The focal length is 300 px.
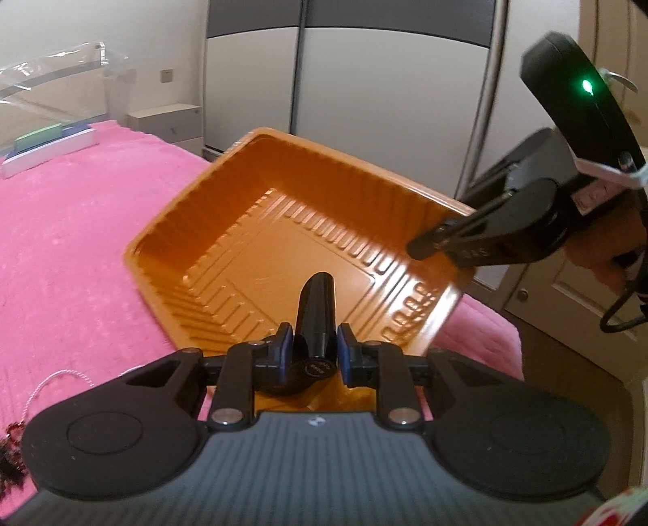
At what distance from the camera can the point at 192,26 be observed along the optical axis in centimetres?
145.8

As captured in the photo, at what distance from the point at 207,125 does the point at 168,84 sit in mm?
426

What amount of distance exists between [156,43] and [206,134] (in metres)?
0.78

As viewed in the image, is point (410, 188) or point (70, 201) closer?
point (410, 188)

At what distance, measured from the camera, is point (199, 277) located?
0.992 ft

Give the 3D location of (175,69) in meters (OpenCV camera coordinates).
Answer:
(-0.950, -1.250, 1.585)

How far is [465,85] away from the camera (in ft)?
2.77

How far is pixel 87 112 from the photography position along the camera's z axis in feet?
3.89

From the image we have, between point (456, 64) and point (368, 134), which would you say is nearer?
point (456, 64)

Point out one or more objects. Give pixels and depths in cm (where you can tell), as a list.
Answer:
- empty orange plastic tray (284, 227): 31.2 cm
- pink bedspread (72, 243): 33.1 cm
- clear plastic bag (52, 80)

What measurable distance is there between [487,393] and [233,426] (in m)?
0.06

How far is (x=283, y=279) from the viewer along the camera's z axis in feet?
0.92

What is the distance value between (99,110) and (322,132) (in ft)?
4.28

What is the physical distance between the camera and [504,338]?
10.99 inches

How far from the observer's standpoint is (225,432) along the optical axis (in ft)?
0.18

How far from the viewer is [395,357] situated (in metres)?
0.09

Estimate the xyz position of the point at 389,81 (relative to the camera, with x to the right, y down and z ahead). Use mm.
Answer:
(284, -688, 1028)

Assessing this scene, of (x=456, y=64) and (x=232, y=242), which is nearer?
(x=232, y=242)
